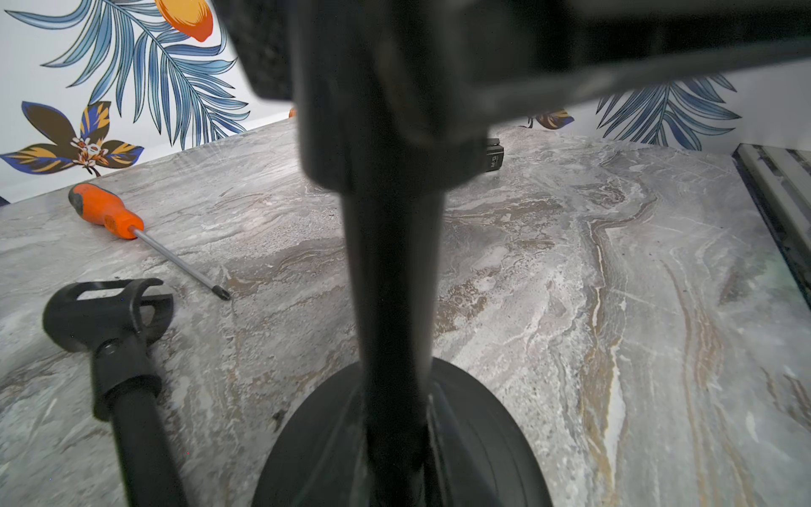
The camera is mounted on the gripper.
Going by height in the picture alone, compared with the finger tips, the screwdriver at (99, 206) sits higher.
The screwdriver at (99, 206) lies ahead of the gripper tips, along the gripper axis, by 19 cm.
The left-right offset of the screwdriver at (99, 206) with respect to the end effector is 28 cm left.
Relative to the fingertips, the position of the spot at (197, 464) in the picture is lower.
